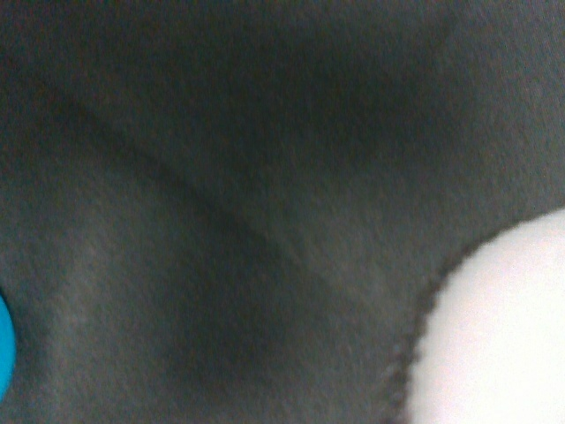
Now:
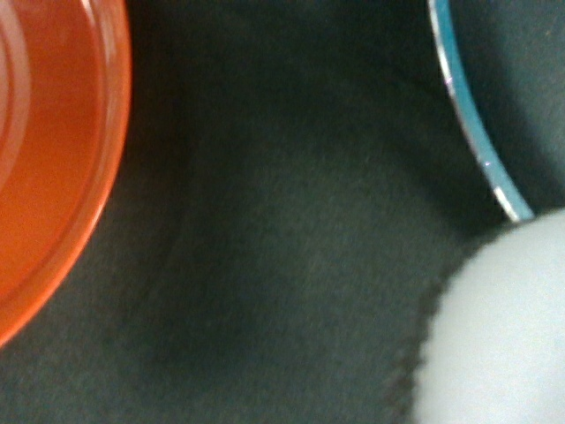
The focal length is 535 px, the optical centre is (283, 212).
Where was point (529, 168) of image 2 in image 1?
out of view
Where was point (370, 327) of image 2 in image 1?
out of view
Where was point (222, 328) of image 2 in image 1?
out of view
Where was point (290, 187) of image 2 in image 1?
out of view
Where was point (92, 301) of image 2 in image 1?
out of view
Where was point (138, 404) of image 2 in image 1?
out of view
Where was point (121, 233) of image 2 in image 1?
out of view
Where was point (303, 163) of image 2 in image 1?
out of view
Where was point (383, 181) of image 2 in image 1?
out of view
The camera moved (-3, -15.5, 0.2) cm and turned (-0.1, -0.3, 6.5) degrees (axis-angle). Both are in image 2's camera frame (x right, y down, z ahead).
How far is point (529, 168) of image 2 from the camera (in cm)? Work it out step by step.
In image 1: out of view, so can't triangulate
Estimated depth ≈ 16.0 cm
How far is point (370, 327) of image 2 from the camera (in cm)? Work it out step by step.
In image 1: out of view, so can't triangulate
Estimated depth ≈ 16.5 cm
